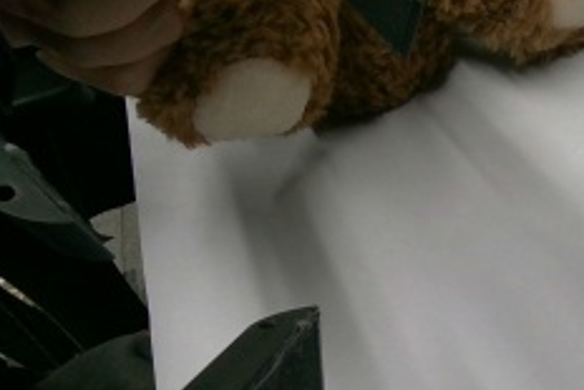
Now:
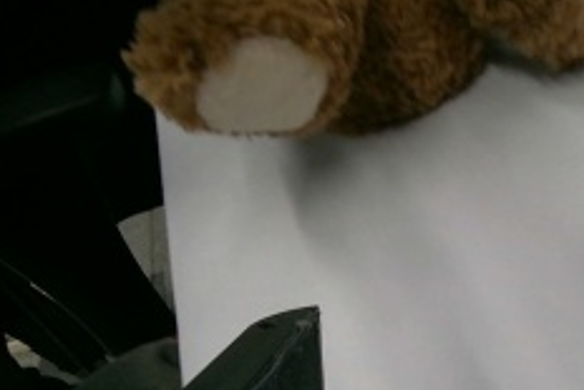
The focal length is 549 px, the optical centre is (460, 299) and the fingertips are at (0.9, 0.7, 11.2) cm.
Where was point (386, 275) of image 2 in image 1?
[363, 269]
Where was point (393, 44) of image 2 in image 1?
[363, 38]
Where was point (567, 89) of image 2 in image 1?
[533, 83]
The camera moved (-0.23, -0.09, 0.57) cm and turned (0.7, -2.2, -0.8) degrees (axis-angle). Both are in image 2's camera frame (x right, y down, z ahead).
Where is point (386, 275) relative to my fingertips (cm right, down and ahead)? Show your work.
Match in image 1: (363, 269)
Lens distortion: small
Corrected for the turn = (363, 269) rotated by (-0.7, 2.2, 0.8) degrees = (385, 275)
Disparity in x = 385 − 386 = -1 px, too small to triangulate
Depth by eye ≈ 21.6 cm
Right of the camera = (x − centre x) × depth / focal length = (386 − 460) × 21.6 / 549 = -2.9 cm
Down from the camera = (y − centre y) × depth / focal length = (275 − 299) × 21.6 / 549 = -0.9 cm
From the fingertips = (right, down, depth) − fingertips = (-2.9, -0.9, 21.6) − (0.9, 0.7, 11.2) = (-3.8, -1.6, 10.4) cm
Would closing now pinch that exact spot? no
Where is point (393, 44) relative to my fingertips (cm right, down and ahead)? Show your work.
Match in image 1: (363, 38)
Lens distortion: small
Corrected for the turn = (363, 38) rotated by (-0.7, 2.2, 0.8) degrees = (389, 47)
Disparity in x = 389 − 393 = -4 px, too small to triangulate
Depth by eye ≈ 25.4 cm
Right of the camera = (x − centre x) × depth / focal length = (393 − 460) × 25.4 / 549 = -3.1 cm
Down from the camera = (y − centre y) × depth / focal length = (44 − 299) × 25.4 / 549 = -11.8 cm
From the fingertips = (right, down, depth) − fingertips = (-3.1, -11.8, 25.4) − (0.9, 0.7, 11.2) = (-4.0, -12.5, 14.2) cm
Would closing now pinch that exact spot? no
